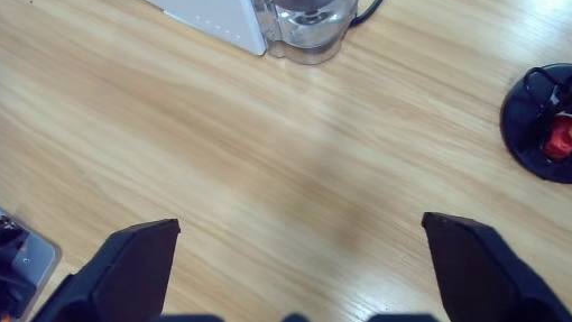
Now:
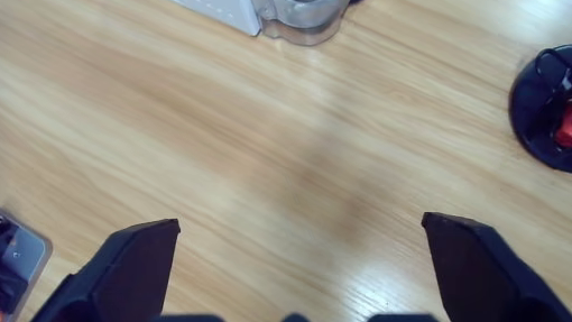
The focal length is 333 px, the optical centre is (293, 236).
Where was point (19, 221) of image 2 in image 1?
[30, 228]
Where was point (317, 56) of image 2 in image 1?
[320, 74]
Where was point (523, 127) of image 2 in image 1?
[514, 140]
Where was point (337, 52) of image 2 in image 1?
[338, 70]
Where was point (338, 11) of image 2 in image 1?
[339, 33]
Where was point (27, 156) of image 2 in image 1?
[40, 166]
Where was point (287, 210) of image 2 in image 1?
[290, 218]
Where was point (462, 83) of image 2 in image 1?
[456, 100]
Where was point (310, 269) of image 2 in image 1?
[311, 275]
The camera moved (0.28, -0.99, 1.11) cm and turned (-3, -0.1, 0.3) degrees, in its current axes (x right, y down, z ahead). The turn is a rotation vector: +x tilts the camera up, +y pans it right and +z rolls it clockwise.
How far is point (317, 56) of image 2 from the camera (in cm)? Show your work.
Match in image 1: (320, 74)
Lens distortion: small
Without the rotation = (320, 74) rotated by (3, 0.1, -0.3) degrees = (320, 52)
Disparity in y = 52 − 56 = -4 px, too small to triangulate
Depth by eye ≈ 30.9 cm
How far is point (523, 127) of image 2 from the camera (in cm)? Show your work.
Match in image 1: (514, 140)
Lens distortion: small
Without the rotation = (514, 140) rotated by (3, 0.1, -0.3) degrees = (518, 119)
Disparity in y = 119 − 127 = -8 px, too small to triangulate
Depth by eye ≈ 27.7 cm
